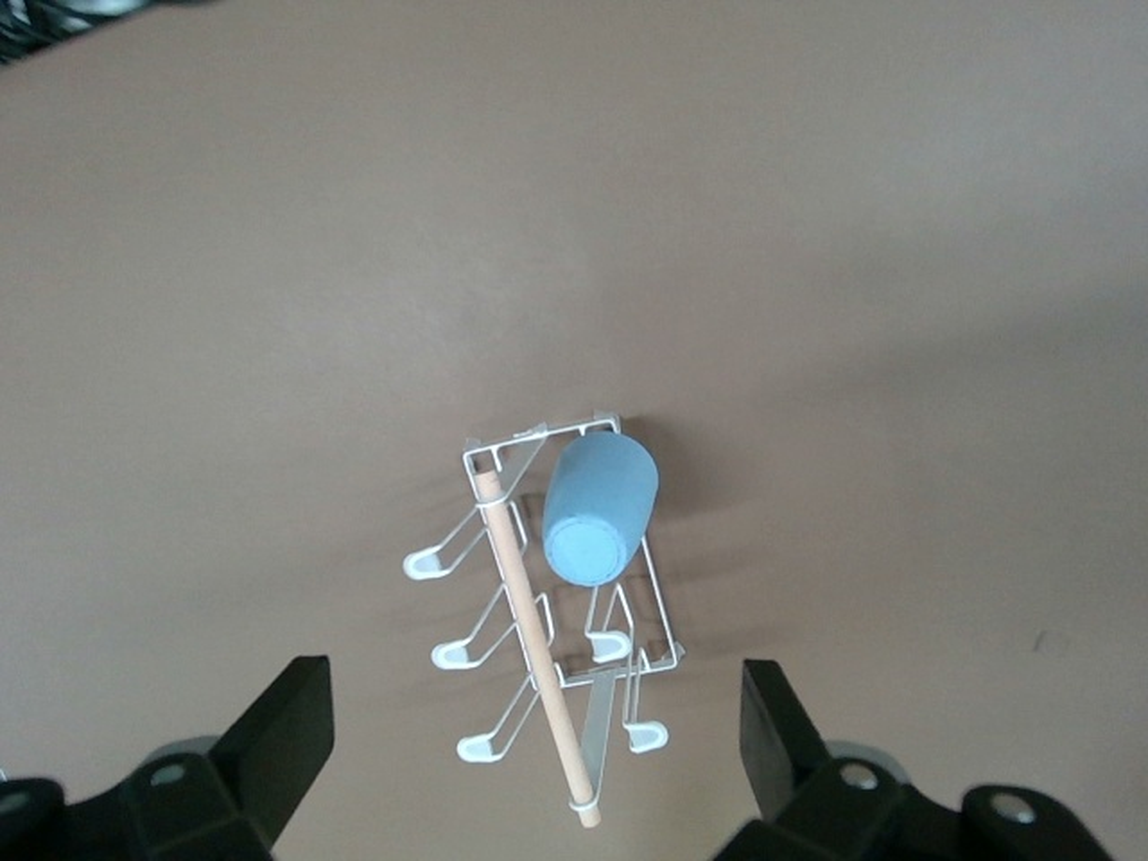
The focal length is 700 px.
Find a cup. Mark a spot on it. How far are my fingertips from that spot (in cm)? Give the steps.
Where the fingertips would meet: pixel (536, 701), depth ≈ 16.4 cm
Cup: pixel (601, 506), depth ≈ 43.7 cm
Ahead = object depth - fingertip depth = 43.7 - 16.4 = 27.3 cm
Right of the fingertips ≈ 2.4 cm
Down from the fingertips ≈ -1.9 cm
Straight-line distance = √(ahead² + right² + down²) = √(27.3² + 2.4² + (-1.9)²) = 27.5 cm
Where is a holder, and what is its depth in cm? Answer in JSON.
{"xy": [531, 644], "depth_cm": 43.3}
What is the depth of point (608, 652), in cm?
44.7
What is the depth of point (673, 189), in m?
0.529
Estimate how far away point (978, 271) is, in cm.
51.6
